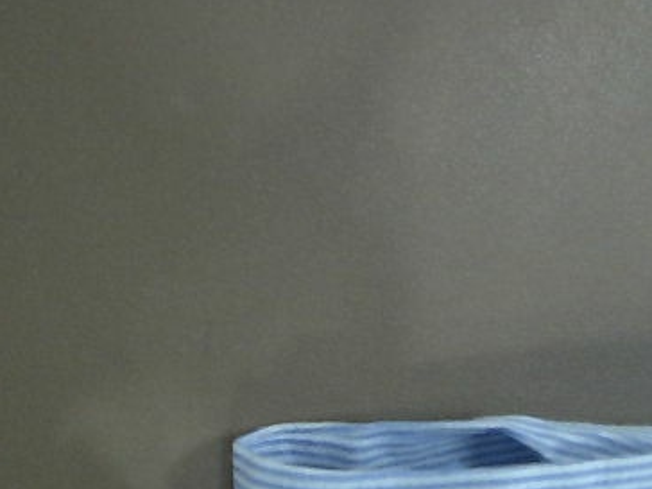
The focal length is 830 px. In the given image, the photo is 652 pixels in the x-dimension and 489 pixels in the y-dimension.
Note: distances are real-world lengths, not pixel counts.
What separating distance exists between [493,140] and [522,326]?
0.042 m

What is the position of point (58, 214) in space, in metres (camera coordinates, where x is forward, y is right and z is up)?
(0.148, -0.048, 0.005)

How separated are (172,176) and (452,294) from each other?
0.216 feet

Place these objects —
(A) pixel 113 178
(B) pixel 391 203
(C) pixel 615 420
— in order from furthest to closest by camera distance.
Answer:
(C) pixel 615 420 > (B) pixel 391 203 > (A) pixel 113 178

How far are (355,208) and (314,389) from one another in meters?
0.038

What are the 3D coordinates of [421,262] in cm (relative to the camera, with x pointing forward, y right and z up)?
(17.8, 2.0, -0.4)

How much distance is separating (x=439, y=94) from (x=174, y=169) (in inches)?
2.34

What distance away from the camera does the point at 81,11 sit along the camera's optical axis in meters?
0.147

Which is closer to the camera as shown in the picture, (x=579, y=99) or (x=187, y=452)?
(x=187, y=452)

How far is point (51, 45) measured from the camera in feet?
0.476

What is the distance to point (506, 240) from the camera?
0.186 metres

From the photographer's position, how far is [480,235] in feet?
0.602

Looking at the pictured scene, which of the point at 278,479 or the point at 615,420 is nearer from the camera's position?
the point at 278,479

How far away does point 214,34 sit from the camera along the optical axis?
15.7 centimetres

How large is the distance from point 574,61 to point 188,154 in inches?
3.61

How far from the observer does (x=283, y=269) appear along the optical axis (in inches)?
6.52

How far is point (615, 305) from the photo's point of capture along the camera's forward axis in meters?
0.199

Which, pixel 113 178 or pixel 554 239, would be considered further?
pixel 554 239

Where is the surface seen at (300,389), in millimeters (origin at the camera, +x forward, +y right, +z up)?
(169, -5, -29)

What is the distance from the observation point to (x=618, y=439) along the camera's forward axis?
0.604ft

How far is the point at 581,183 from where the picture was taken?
19.3 centimetres

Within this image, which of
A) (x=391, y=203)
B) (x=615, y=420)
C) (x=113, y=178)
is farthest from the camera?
(x=615, y=420)

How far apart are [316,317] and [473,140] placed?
0.170 ft
